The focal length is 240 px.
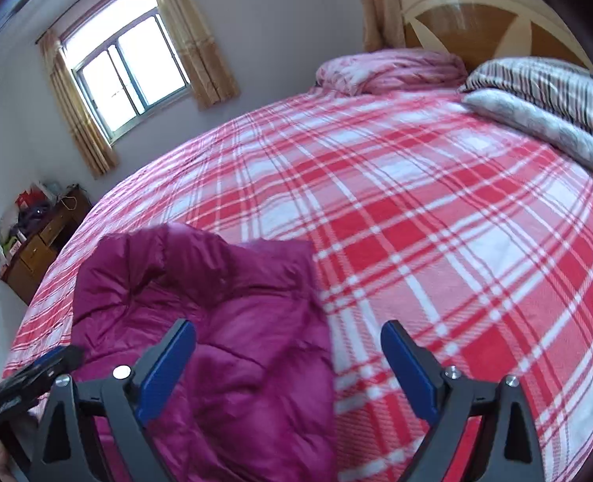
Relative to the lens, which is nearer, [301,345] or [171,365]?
[171,365]

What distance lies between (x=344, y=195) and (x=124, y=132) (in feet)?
7.73

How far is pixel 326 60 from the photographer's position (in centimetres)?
162.9

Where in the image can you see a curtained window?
(127, 72)

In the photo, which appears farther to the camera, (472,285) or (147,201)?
(147,201)

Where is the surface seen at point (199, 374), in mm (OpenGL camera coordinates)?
(-58, -79, -121)

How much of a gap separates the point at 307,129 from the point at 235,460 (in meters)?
0.58

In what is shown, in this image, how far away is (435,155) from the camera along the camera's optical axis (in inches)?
11.29

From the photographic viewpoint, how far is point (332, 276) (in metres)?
0.19

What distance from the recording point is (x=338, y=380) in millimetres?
127

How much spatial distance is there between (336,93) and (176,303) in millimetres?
889

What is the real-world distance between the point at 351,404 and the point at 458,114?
0.56 meters

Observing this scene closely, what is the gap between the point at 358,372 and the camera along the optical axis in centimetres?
12.7

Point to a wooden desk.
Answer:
(41,246)

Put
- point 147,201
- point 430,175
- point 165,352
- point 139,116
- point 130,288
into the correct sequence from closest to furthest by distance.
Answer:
point 165,352 → point 130,288 → point 430,175 → point 147,201 → point 139,116

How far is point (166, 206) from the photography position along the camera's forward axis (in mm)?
453

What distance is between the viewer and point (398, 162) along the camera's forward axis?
298mm

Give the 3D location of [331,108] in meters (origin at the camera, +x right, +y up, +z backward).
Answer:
(0.107, 0.395, -0.640)

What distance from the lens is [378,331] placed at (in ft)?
0.47
